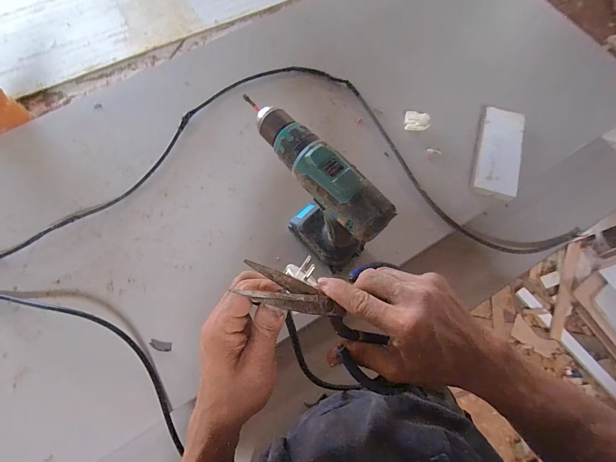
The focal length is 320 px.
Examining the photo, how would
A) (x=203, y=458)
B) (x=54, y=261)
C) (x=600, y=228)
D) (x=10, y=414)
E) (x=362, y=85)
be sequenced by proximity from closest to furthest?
(x=203, y=458)
(x=10, y=414)
(x=54, y=261)
(x=362, y=85)
(x=600, y=228)

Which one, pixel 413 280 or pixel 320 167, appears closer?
pixel 413 280

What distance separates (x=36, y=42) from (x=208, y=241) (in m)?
0.67

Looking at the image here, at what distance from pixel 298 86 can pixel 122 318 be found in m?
0.51

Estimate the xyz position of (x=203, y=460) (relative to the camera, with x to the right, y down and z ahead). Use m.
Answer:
(-0.085, 0.186, 0.256)

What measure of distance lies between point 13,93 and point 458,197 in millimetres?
919

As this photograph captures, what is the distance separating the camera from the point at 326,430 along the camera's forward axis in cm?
34.9

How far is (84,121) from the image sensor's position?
0.61 m

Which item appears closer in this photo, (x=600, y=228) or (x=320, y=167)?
(x=320, y=167)

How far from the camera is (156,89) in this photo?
62.0 cm

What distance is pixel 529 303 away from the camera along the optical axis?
49.50 inches

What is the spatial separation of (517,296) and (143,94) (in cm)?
144.4

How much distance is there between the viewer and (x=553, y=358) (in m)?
1.21

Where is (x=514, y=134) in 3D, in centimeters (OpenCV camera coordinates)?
(36.7, -17.2, 56.1)

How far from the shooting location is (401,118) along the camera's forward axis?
59.6 centimetres

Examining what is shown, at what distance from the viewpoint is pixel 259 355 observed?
25.5 cm

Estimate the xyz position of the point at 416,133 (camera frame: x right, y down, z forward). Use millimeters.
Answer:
(203, -180, 586)

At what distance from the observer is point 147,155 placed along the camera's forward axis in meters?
0.57

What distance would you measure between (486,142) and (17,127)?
0.89 m

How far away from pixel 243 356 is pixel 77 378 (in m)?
0.37

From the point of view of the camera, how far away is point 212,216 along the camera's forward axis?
21.48 inches

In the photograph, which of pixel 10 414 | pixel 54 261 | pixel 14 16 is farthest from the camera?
pixel 14 16

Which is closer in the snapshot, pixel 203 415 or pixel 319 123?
pixel 203 415
